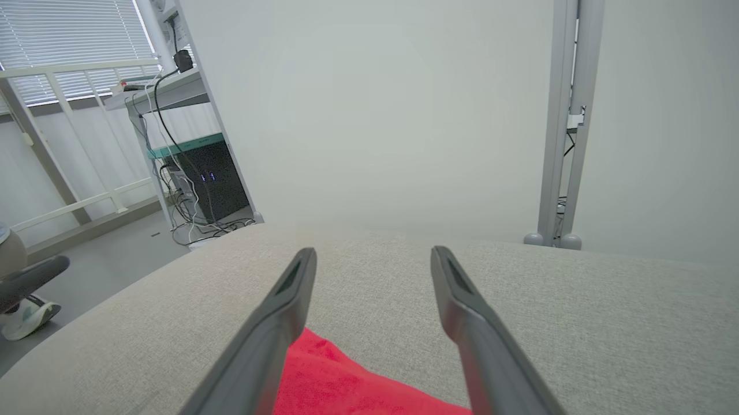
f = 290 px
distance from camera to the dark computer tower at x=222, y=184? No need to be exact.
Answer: 1491 mm
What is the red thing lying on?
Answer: A light grey padded surface
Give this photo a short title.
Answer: Gripper Above a Red Cloth
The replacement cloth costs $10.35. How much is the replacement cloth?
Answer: The replacement cloth costs $10.35.
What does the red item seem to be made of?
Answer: Soft fabric
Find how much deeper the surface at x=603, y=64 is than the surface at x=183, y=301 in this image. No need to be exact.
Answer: 66 mm
